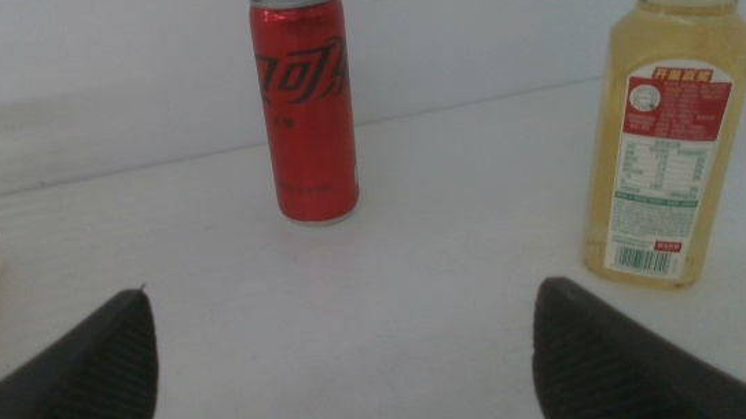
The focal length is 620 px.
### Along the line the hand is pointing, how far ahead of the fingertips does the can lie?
25.2 centimeters.

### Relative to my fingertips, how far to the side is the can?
1.3 centimeters left.

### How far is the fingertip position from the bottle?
23.4 centimeters.

